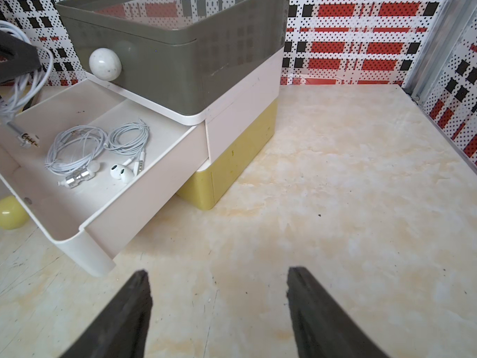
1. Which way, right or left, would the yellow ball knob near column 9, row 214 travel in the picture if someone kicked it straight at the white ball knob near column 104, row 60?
right
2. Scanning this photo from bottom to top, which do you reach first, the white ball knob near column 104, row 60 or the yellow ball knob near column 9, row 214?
the yellow ball knob
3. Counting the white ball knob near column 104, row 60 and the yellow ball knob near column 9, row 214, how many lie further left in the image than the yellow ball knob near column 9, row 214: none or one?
none
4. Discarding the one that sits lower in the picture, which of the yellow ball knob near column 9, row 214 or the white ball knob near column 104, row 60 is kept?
the white ball knob
